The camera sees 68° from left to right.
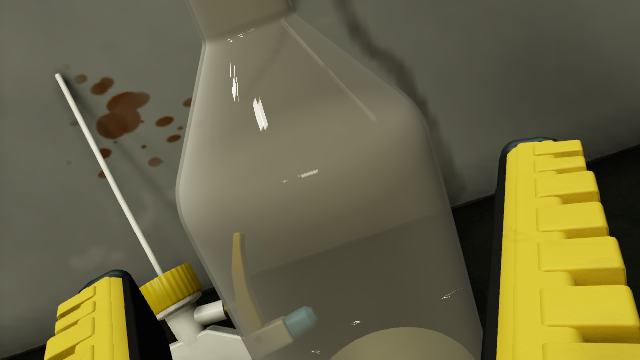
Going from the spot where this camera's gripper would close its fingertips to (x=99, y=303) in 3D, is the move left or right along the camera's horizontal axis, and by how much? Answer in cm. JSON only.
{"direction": "left", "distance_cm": 5.7}

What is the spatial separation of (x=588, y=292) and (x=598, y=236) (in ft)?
0.059

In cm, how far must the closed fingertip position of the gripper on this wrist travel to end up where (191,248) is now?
27.0

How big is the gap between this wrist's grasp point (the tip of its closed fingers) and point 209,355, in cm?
19.2

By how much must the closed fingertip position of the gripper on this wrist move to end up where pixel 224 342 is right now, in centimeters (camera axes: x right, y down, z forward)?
(-5.9, 8.1, 15.7)

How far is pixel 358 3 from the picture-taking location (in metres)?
0.324

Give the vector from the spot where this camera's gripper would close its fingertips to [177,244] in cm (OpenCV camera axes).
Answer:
(-11.5, 3.2, 24.4)

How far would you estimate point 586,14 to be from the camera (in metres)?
0.338

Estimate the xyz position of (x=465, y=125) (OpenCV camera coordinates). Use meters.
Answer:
(0.111, -0.041, 0.363)

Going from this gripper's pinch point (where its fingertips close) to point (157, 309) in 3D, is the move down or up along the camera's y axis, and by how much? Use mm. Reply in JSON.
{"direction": "down", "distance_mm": 59}

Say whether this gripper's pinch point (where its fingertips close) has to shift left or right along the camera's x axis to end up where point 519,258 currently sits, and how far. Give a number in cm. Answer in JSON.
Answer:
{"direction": "right", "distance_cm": 3.5}

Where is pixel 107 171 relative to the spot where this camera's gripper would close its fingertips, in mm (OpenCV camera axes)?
(-141, -26, 178)

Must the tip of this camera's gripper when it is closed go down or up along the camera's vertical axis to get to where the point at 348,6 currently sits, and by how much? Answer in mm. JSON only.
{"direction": "up", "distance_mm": 138}

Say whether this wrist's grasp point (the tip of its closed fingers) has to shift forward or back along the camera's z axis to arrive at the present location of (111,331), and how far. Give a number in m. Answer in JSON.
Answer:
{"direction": "back", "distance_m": 0.031}

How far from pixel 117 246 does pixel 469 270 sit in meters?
0.268

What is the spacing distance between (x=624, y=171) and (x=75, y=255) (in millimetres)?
427

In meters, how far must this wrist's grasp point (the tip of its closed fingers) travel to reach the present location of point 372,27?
0.232

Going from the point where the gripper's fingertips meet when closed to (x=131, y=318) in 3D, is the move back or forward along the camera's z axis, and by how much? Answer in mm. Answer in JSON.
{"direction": "back", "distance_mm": 25}

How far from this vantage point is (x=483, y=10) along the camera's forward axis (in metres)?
0.332

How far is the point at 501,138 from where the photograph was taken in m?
0.369
